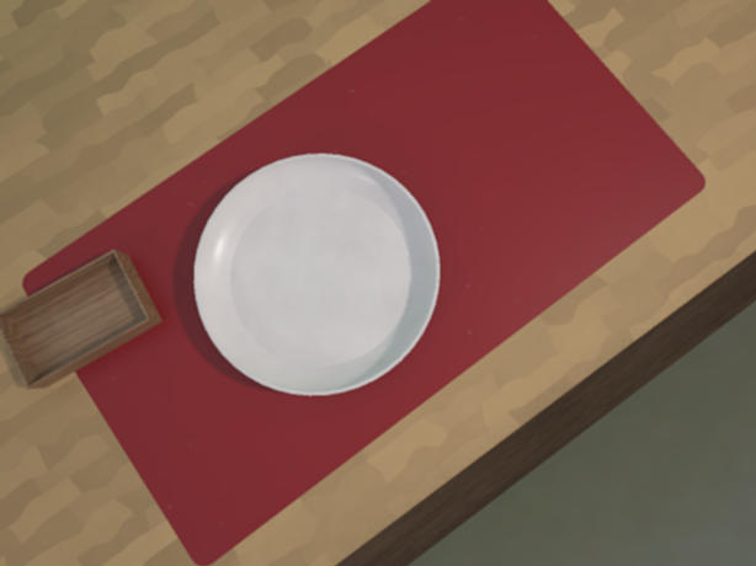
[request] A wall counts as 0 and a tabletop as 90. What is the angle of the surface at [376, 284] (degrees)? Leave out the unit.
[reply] 90
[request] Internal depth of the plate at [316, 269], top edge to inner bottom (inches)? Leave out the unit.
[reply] 0.8
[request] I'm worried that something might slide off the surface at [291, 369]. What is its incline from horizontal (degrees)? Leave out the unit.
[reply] 30
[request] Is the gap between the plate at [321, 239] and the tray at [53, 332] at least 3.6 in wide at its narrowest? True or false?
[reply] false
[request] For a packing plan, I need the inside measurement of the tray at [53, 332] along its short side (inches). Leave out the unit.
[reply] 2.7
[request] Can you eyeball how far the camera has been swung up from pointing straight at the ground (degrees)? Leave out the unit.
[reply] 10
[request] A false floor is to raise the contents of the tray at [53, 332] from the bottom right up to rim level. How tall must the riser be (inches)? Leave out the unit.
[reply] 0.8
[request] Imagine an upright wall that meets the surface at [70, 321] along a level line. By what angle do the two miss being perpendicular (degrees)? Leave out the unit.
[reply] 0
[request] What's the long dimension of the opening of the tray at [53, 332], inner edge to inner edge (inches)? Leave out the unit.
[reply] 4.5
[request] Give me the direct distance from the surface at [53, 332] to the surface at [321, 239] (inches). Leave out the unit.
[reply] 10.2
